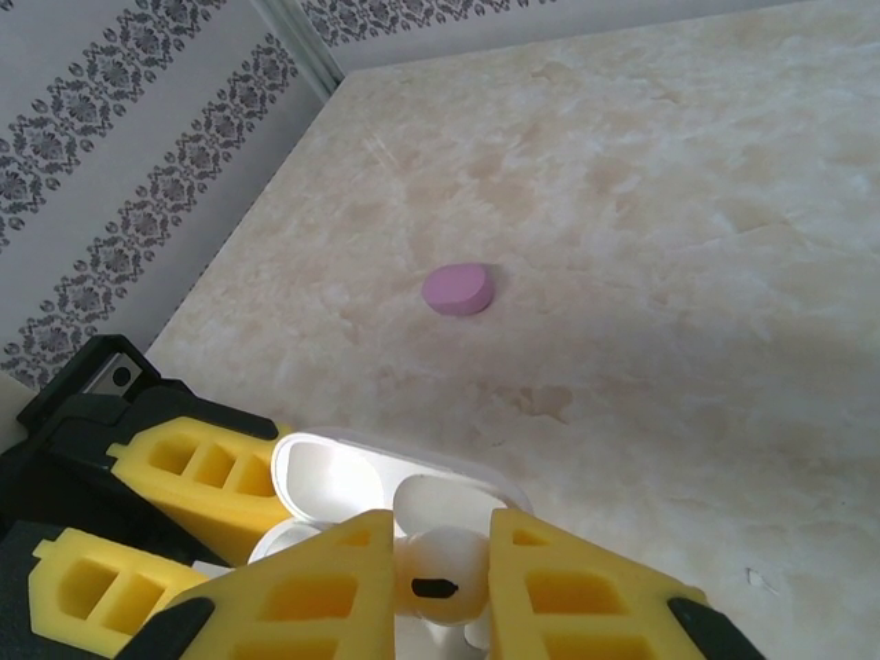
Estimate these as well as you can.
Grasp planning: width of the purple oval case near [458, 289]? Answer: Around 0.04m, I'd say.
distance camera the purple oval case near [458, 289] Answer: It's 0.45m away.
